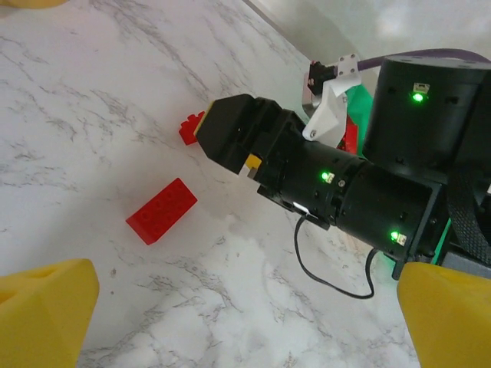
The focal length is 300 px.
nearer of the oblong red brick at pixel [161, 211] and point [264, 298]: the oblong red brick at pixel [161, 211]
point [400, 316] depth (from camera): 502 mm
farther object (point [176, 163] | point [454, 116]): point [176, 163]
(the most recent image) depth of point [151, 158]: 314 mm
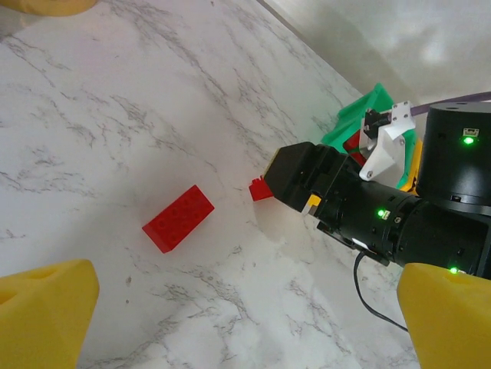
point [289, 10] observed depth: 539 mm
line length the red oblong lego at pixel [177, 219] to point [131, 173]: 64 mm
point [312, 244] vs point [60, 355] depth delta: 320 mm
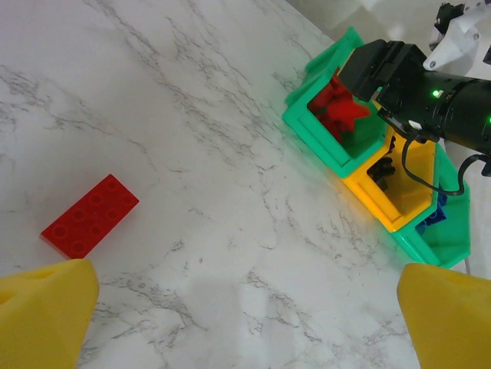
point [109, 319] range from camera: 223 mm
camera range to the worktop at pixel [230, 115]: 350 mm
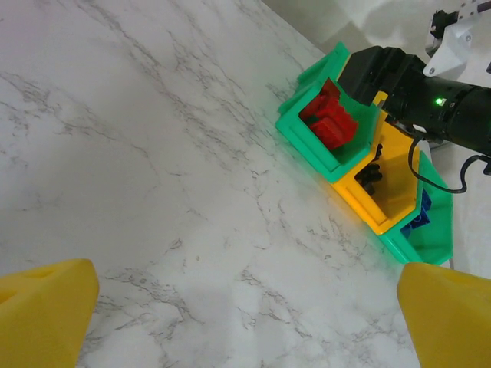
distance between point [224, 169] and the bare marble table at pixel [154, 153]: 84 mm
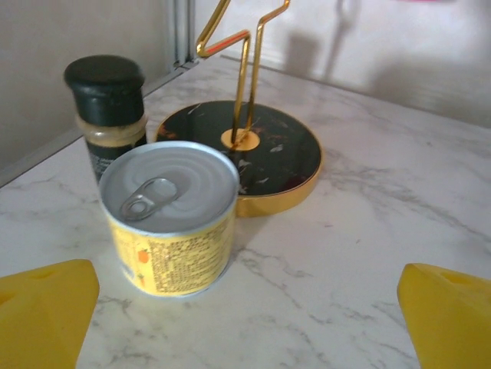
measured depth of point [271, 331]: 171 mm
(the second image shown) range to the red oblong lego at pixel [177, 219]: 273 mm
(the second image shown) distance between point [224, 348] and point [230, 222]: 123 mm
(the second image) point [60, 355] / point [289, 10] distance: 597 mm
